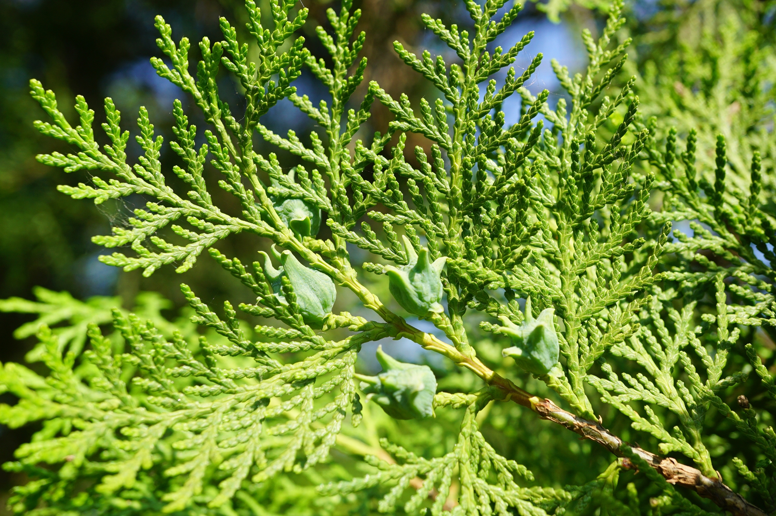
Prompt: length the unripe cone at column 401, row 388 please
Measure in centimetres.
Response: 1.7 cm

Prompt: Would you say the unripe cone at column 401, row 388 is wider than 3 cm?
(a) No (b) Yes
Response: a

